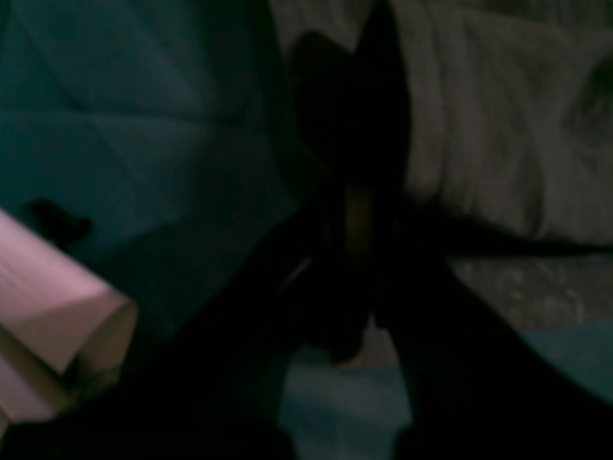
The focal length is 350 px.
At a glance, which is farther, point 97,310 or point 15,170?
point 15,170

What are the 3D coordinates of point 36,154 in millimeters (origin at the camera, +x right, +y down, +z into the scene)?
(-82, -23, 118)

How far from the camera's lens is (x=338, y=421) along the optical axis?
12.1 cm

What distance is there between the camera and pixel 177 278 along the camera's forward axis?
0.403ft

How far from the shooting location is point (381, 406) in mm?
120

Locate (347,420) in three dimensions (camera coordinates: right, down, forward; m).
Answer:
(0.015, 0.067, 0.121)

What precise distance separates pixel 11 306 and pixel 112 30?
81 mm

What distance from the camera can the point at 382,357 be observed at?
0.117 m

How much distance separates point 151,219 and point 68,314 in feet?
0.128

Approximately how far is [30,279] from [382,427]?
11.4 cm

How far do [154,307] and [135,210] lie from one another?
0.033 meters

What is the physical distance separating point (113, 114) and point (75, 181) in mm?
24

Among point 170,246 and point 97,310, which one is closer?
point 97,310

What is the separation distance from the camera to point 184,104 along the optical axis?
111 millimetres

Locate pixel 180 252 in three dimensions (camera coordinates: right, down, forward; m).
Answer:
(-0.041, 0.008, 0.121)

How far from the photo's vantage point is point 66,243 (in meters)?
0.121

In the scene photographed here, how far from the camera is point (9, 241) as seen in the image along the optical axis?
3.70 inches

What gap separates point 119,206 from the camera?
12.0 centimetres

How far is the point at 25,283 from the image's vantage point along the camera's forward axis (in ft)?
0.299
